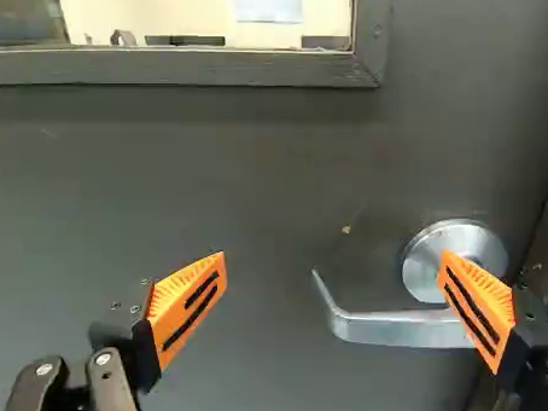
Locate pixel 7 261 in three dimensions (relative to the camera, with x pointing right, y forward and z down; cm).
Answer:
(-28.7, 36.6, 6.0)

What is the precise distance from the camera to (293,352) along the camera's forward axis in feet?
1.088

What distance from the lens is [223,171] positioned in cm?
25.5

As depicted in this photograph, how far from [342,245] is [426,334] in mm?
97

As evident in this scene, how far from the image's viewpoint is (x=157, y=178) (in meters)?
0.274

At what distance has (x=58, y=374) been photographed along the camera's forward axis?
0.118 m

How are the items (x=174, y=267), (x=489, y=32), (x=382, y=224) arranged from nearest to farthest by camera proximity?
(x=489, y=32), (x=382, y=224), (x=174, y=267)

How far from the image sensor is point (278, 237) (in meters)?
0.271

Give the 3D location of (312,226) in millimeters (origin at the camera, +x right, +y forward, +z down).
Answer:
(35, 258, 19)

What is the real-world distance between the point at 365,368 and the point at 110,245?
299mm

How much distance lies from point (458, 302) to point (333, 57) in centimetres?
17.2

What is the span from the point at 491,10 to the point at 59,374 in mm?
289

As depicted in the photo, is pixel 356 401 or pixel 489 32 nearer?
pixel 489 32

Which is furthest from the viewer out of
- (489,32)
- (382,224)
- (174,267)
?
(174,267)

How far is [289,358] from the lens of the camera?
1.107 feet

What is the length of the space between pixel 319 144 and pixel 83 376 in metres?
0.185

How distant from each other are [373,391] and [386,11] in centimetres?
38.4

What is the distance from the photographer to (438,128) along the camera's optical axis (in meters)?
0.197

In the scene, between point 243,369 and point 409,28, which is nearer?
point 409,28

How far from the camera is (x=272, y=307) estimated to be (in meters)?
0.309

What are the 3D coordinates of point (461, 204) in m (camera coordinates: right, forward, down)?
(0.154, 0.216, 0.000)

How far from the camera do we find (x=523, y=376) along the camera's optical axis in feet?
0.310
